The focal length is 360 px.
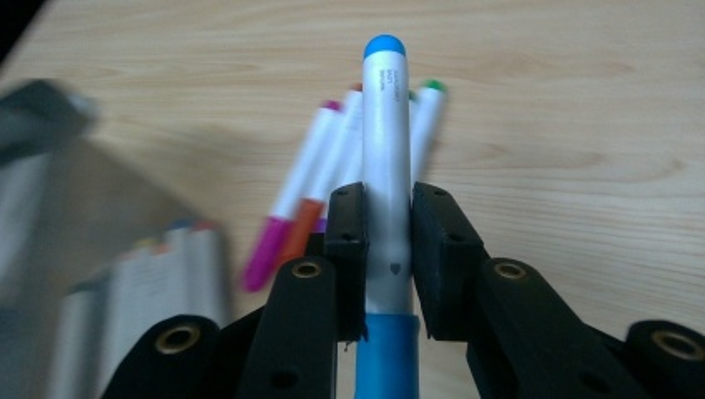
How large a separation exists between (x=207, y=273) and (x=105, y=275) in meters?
0.11

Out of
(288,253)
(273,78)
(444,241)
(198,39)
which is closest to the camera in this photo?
(444,241)

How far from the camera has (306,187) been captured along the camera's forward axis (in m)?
0.23

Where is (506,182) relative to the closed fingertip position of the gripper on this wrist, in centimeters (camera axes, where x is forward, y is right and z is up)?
(8.7, 7.6, 1.6)

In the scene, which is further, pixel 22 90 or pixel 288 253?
pixel 288 253

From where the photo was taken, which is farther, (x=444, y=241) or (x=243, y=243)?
(x=243, y=243)

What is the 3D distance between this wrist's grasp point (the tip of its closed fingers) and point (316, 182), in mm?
115

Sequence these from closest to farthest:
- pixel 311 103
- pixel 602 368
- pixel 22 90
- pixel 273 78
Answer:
pixel 602 368, pixel 22 90, pixel 311 103, pixel 273 78

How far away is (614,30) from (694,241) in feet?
0.42

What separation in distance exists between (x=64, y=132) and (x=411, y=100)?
17.7 centimetres

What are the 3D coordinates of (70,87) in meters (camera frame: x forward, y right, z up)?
(0.396, -0.310, 0.123)

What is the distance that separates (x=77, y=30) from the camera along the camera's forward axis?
44.3cm

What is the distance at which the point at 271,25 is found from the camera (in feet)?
1.05

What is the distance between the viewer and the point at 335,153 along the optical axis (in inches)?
8.93

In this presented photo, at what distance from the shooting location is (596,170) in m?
0.19

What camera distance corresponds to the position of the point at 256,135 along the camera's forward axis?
0.902ft

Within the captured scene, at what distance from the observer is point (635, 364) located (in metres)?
0.06

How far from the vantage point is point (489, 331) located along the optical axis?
2.58 inches

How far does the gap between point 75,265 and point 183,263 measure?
10.6 cm

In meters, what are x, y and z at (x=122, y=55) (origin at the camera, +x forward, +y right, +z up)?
(0.385, -0.247, 0.154)

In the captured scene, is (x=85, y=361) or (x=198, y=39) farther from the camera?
(x=198, y=39)

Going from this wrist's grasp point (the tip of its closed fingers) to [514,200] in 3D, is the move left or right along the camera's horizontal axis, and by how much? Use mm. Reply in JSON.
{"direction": "right", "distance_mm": 79}

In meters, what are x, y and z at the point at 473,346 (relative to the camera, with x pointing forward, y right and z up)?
(0.073, 0.025, -0.030)

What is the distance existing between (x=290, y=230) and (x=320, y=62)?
143mm

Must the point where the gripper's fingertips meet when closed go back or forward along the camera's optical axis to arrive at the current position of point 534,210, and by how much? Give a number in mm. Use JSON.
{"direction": "forward", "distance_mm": 77}

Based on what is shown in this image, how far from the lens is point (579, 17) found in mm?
223

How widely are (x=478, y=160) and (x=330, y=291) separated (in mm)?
167
